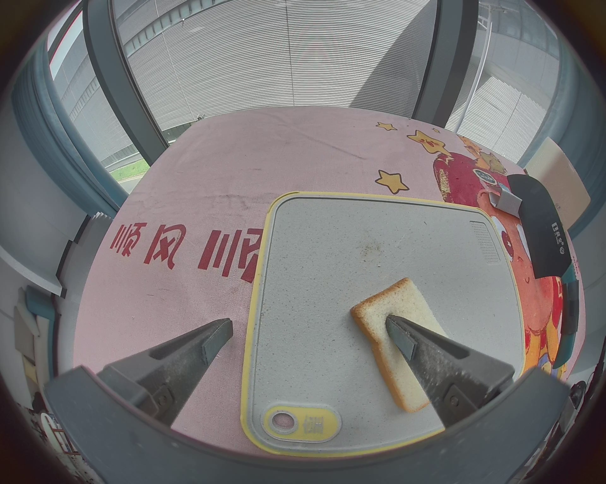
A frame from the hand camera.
Please determine how far apart the point at (318, 381) and the point at (288, 331) are. (in centimeters) Answer in JSON.

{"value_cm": 3.6}

what is distance of the point at (318, 381) to the camera
(in centimeters) Answer in JSON.

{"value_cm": 7.9}

Which is at less depth: the point at (285, 223) or the point at (288, 331)? Answer in JSON.

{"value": "point at (288, 331)"}

How far does the point at (367, 234) lie from the point of view of this shot in centimeters? Answer in JSON.

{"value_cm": 12.6}

I need to know which is nearer the camera, the point at (305, 172) or the point at (252, 255). Answer in JSON.

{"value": "point at (252, 255)"}

What is the distance between the camera and the point at (430, 192) in centimeters? Answer in JSON.

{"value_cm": 15.4}

Now find how far the point at (252, 255) is from the point at (285, 223). (in centimeters) Answer in JSON.

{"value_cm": 3.7}

